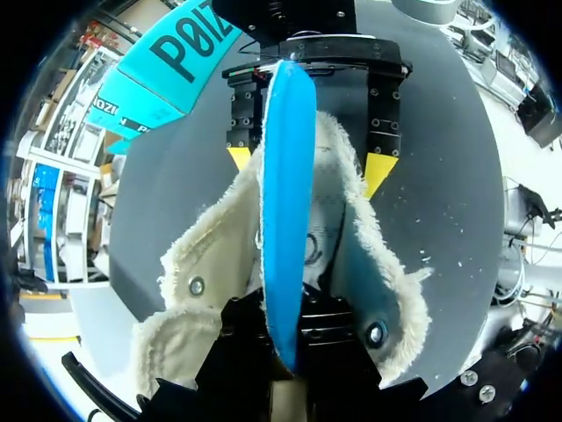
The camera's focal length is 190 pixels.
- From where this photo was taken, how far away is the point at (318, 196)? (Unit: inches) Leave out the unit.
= 5.4
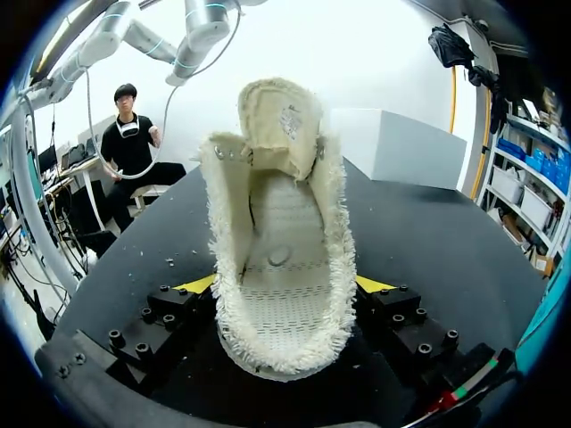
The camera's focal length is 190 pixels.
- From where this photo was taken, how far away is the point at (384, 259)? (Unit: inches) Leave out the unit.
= 6.1
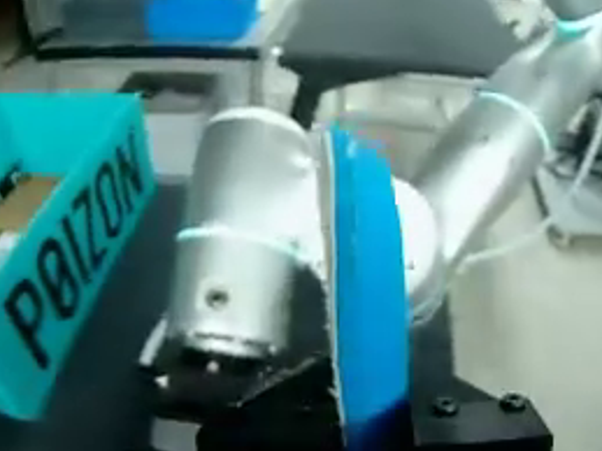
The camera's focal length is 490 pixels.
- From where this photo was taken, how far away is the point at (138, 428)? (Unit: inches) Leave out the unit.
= 17.0
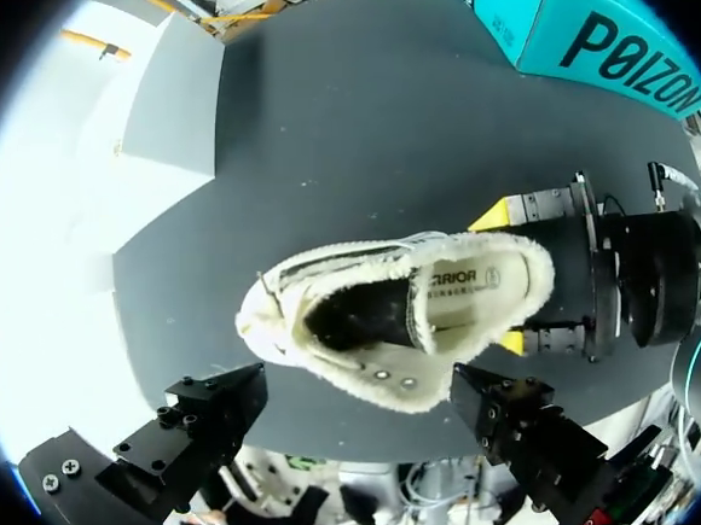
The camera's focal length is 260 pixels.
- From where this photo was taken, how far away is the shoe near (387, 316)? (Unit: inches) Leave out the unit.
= 6.0
